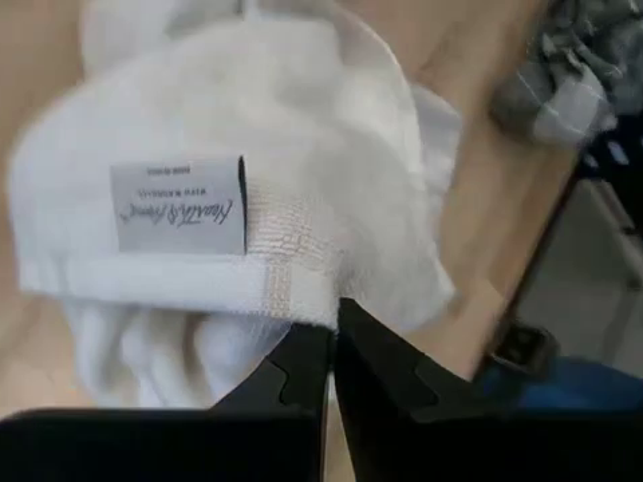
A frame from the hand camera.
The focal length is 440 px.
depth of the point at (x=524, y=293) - 466 millimetres
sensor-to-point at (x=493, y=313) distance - 446 millimetres
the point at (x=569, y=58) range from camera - 399 millimetres
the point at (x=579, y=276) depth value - 1715 millimetres
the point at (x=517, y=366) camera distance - 413 millimetres
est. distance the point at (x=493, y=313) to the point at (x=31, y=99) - 424 millimetres
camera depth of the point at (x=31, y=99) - 217 millimetres
